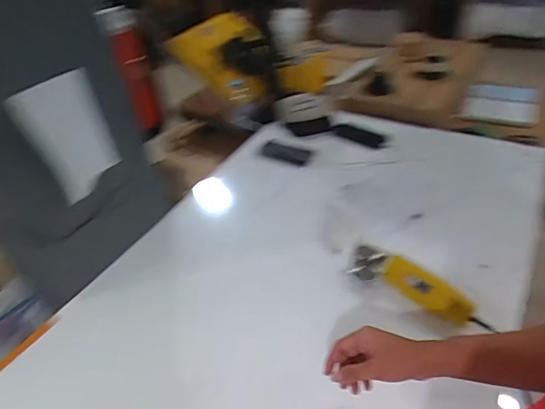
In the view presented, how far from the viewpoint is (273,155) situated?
3.839 ft

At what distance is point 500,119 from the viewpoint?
133.0cm

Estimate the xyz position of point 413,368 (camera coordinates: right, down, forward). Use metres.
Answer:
(0.184, 0.214, 0.523)

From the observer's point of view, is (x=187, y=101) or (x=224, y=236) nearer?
(x=224, y=236)

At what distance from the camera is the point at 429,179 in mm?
966

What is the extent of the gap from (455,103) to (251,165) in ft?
2.427

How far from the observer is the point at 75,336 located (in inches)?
31.94

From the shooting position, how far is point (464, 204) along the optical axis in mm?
917

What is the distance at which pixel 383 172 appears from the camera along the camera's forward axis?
103.5 centimetres

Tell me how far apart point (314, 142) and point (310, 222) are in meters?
0.315

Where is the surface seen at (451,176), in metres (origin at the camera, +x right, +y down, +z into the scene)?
(0.429, -0.069, 0.962)

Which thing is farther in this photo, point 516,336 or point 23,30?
point 23,30

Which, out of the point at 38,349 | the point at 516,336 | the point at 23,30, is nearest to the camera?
the point at 516,336

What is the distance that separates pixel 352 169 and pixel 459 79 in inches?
22.40

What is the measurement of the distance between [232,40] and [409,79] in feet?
2.087

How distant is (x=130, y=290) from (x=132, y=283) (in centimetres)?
1.5

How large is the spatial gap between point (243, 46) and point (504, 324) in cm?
118.9

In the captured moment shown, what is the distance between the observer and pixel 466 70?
1.368 m

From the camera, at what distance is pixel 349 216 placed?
938mm

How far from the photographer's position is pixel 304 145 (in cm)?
117.4

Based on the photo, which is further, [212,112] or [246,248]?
[212,112]

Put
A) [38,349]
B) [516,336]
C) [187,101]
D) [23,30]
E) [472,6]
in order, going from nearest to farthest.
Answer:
[516,336], [38,349], [23,30], [187,101], [472,6]

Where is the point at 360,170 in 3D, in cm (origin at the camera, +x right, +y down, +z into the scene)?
(23.2, -9.1, 106.5)
